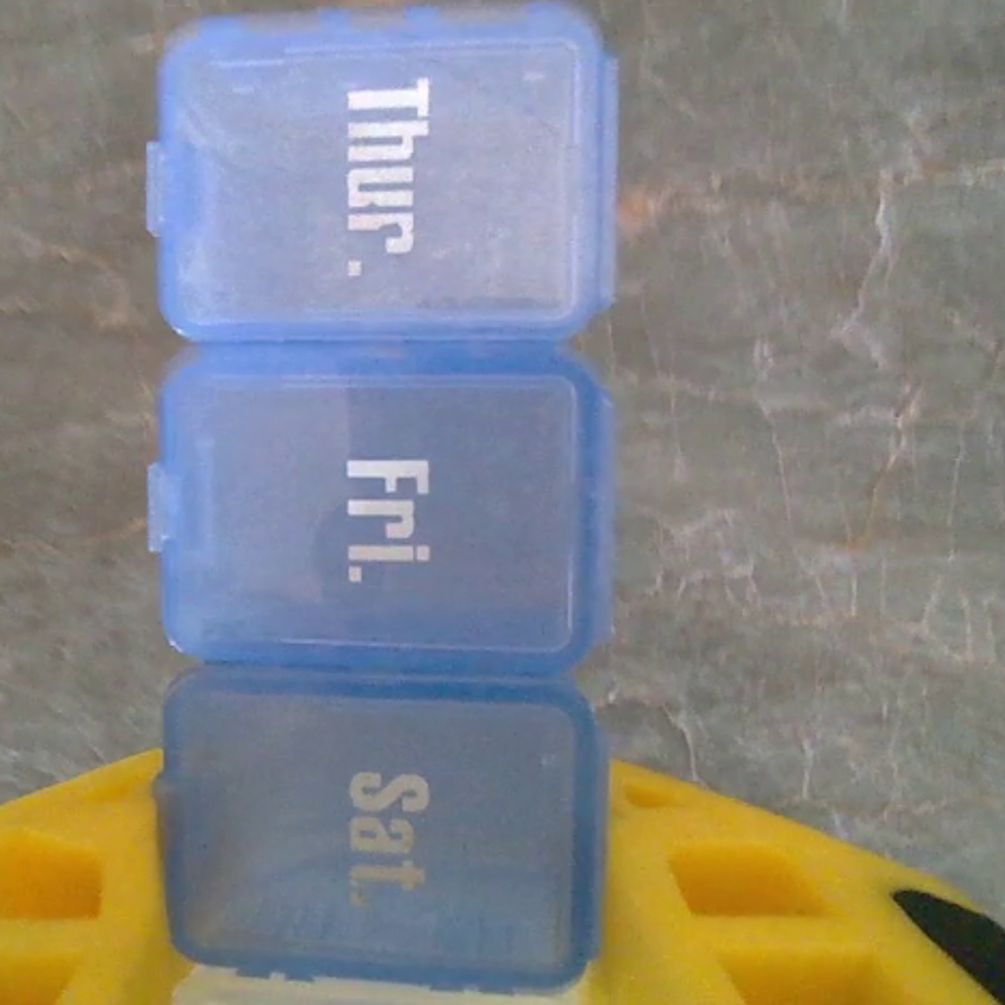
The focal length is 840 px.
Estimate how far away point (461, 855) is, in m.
0.073
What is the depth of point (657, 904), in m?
0.062
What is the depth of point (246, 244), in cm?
7.3
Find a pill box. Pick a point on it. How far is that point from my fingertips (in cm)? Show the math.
Where the fingertips would meet: at (399, 797), depth ~ 9.3 cm
Pill box: at (371, 827), depth ~ 7.3 cm
Ahead = object depth - fingertip depth = 7.3 - 9.3 = -2.0 cm
Right of the fingertips ~ -0.3 cm
Down from the fingertips ~ -0.5 cm
Distance = sqrt(ahead**2 + right**2 + down**2) = sqrt((-2.0)**2 + (-0.3)**2 + (-0.5)**2) = 2.1 cm
